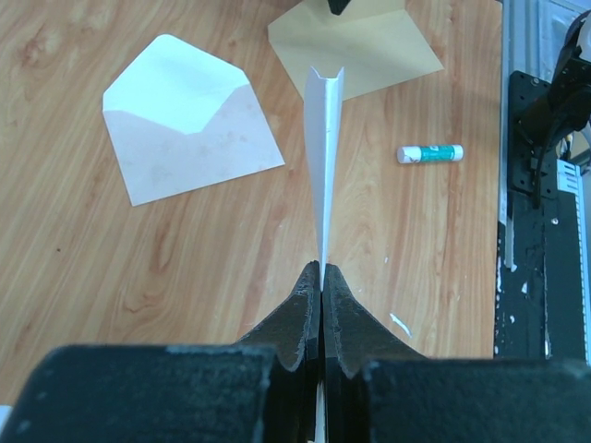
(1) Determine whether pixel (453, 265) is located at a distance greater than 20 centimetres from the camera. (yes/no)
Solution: yes
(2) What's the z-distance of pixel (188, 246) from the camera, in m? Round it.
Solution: ~0.40 metres
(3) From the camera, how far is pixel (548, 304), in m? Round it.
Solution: ~0.45 metres
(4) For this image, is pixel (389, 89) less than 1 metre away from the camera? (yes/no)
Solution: yes
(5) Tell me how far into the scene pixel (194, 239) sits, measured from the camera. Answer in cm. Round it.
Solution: ~40 centimetres
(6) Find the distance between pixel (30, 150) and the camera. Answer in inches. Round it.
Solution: ~16 inches
